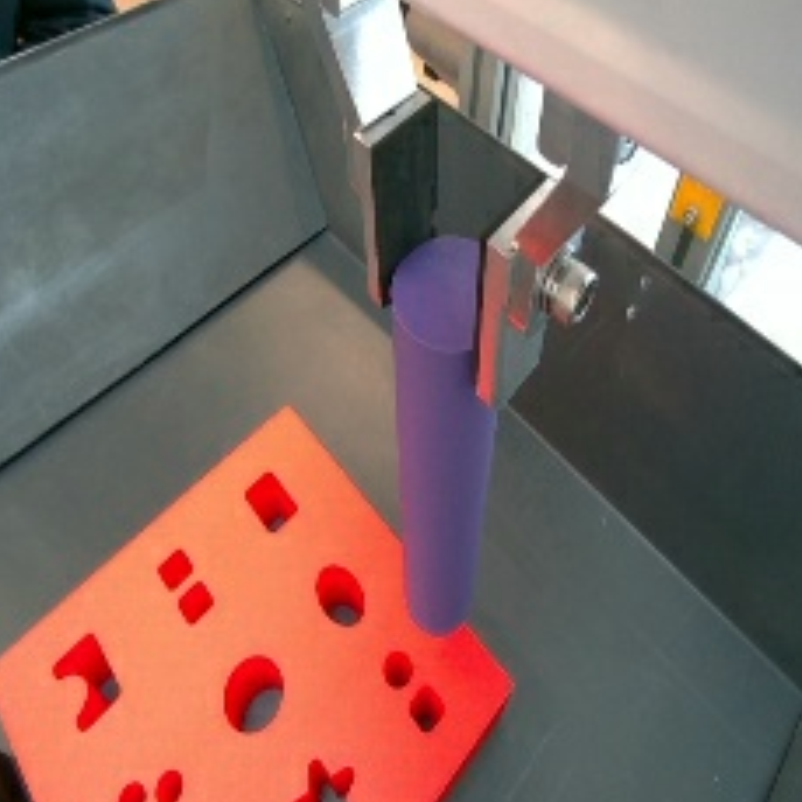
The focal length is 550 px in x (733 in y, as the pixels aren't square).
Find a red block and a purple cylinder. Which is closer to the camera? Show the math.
Red block: at (246, 691), depth ≈ 35.0 cm
Purple cylinder: at (446, 432), depth ≈ 16.5 cm
Compare the depths: 16.5 < 35.0
Closer to the camera: purple cylinder
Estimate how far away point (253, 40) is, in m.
0.540
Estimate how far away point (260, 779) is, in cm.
30.6
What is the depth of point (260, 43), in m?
0.545
